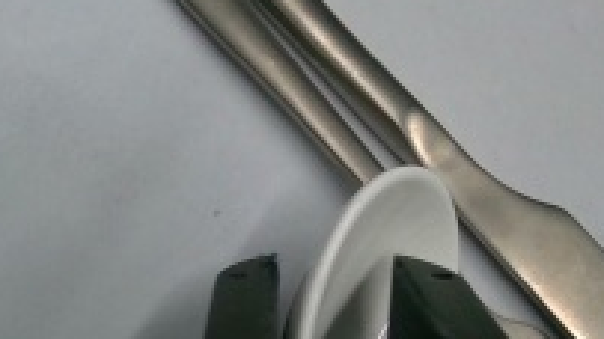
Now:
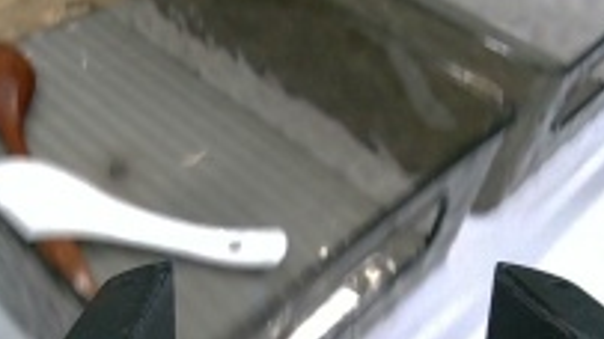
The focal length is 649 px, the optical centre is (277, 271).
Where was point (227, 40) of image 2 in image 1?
out of view
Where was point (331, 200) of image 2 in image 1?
out of view
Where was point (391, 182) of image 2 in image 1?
out of view
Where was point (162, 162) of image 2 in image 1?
out of view
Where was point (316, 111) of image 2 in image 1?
out of view
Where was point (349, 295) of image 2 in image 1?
out of view
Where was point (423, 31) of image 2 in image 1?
out of view
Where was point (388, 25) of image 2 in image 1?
out of view
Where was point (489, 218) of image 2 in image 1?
out of view
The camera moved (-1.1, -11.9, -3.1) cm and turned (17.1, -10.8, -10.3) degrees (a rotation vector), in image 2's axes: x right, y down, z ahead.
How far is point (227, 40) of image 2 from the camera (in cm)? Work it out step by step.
Same point in image 1: out of view, so can't triangulate
Depth by eye ≈ 30.9 cm
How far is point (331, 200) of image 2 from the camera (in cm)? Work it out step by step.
Same point in image 1: out of view, so can't triangulate
Depth by eye ≈ 28.9 cm
